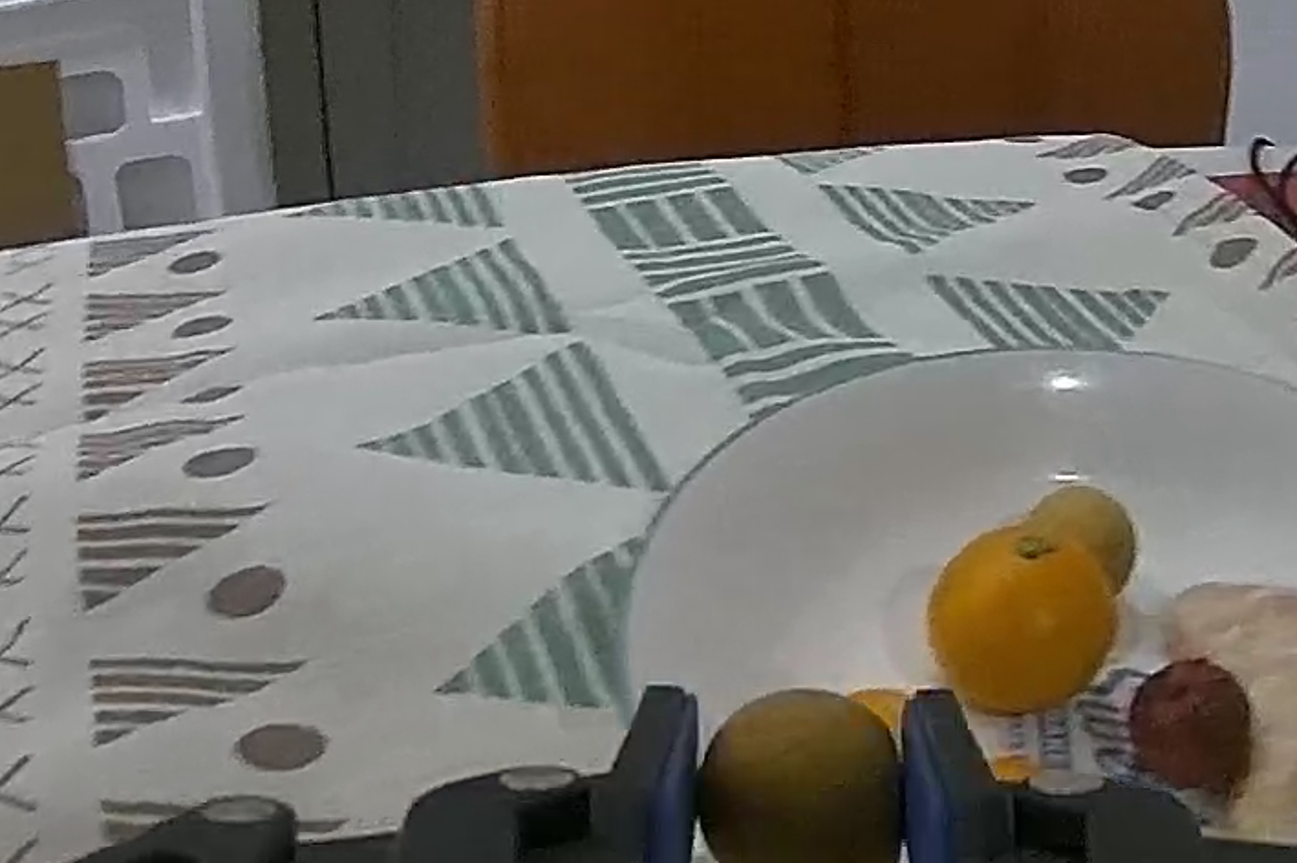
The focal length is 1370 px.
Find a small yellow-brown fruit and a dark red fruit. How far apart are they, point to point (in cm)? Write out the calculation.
Small yellow-brown fruit: pixel (1089, 529), depth ≈ 29.0 cm
Dark red fruit: pixel (1193, 721), depth ≈ 24.9 cm
Gap across the image ≈ 3.6 cm
Depth gap = 29.0 − 24.9 = 4.1 cm
Distance = √(gap across the image² + depth gap²) = √(3.6² + 4.1²) = 5.5 cm
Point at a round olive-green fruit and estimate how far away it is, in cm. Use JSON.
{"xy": [802, 805], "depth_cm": 12.8}
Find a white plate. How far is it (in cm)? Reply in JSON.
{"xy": [822, 532], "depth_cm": 29.3}
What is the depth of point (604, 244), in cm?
45.3
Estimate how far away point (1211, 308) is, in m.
0.43
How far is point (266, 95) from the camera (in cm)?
157.1
